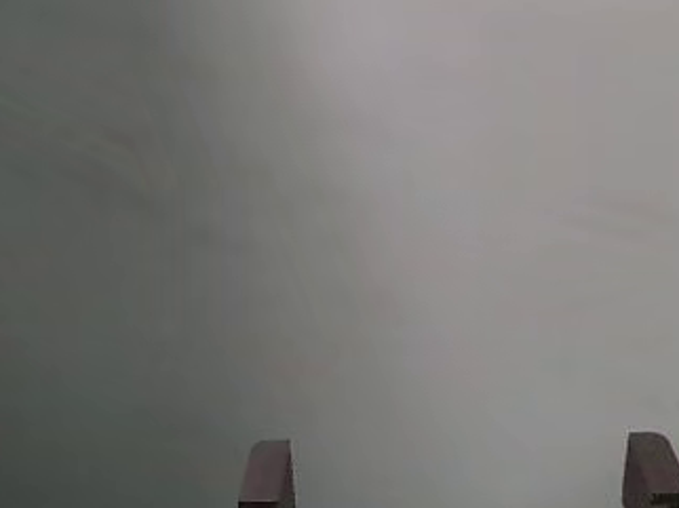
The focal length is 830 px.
Operator: Pick the nearer of the spot at pixel (x=648, y=148) and the spot at pixel (x=176, y=291).
(A) the spot at pixel (x=648, y=148)
(B) the spot at pixel (x=176, y=291)
Robot: A
Operator: Say which is nearer to the lens: the spot at pixel (x=661, y=72) or the spot at pixel (x=235, y=270).
(A) the spot at pixel (x=661, y=72)
(B) the spot at pixel (x=235, y=270)
Robot: A
Operator: What is the depth value of the spot at pixel (x=266, y=9)?
(A) 71.6 cm
(B) 152.6 cm
Robot: A
Operator: How far off is the spot at pixel (x=500, y=209) from whoever took this picture?
(A) 68.5 cm
(B) 23.7 cm
(C) 40.3 cm
(D) 13.9 cm
Robot: A
Operator: Say the depth of the spot at pixel (x=412, y=64).
(A) 139.5 cm
(B) 283.5 cm
(C) 68.6 cm
Robot: C
Operator: Please estimate how far the spot at pixel (x=661, y=72) lies from the spot at pixel (x=266, y=9).
(A) 33.7 cm
(B) 53.2 cm
Robot: A
